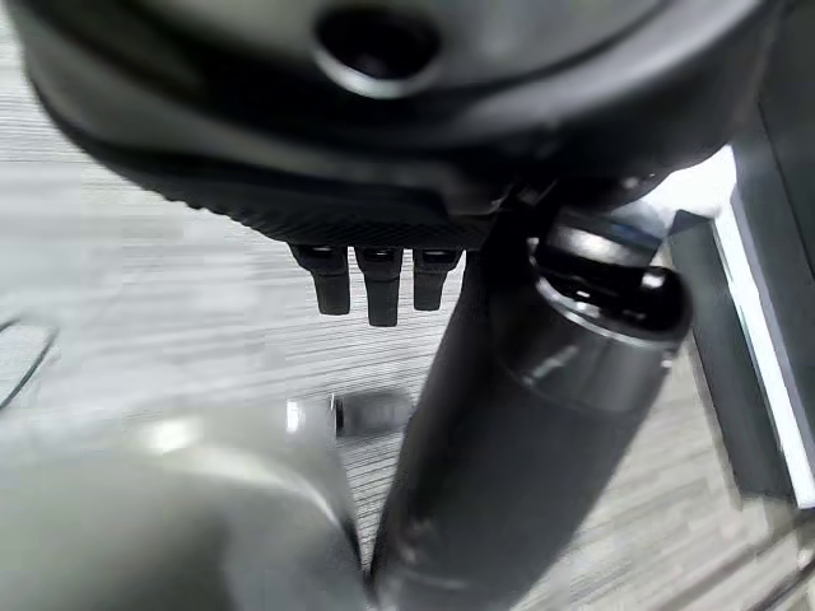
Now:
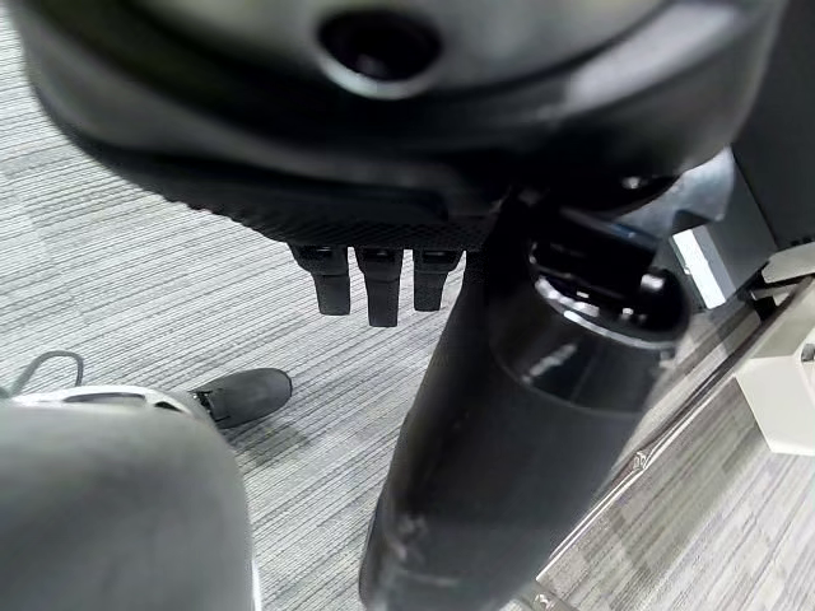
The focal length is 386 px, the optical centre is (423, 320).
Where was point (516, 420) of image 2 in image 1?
on the gripper
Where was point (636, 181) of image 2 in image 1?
on the gripper
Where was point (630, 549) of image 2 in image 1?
out of view
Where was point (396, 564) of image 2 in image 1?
on the gripper
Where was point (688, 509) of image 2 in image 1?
out of view
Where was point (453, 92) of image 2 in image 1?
on the gripper
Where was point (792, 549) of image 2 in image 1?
out of view
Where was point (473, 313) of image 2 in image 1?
on the gripper
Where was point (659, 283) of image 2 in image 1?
on the gripper
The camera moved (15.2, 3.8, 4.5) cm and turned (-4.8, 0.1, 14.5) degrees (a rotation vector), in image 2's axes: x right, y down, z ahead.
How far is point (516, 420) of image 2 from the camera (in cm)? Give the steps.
Match in image 1: it moves with the camera, so can't triangulate
Depth ~ 6.1 cm
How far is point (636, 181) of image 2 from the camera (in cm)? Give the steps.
Match in image 1: it moves with the camera, so can't triangulate
Depth ~ 5.5 cm
